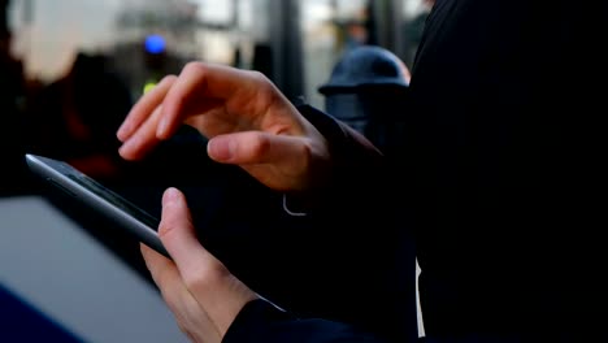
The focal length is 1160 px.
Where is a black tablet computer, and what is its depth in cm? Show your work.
Position in the image: (98, 199)
Endpoints: (26, 155), (169, 256)
Apparent size = √((169 − 26)² + (256 − 155)²) = 175 px
Actual size ≈ 16.5 cm
Depth = focal length × actual size ÷ apparent size = 1160 × 16.5 ÷ 175 = 109.4 cm
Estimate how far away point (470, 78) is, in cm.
97.9
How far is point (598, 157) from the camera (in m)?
0.943
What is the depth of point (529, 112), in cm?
94.7
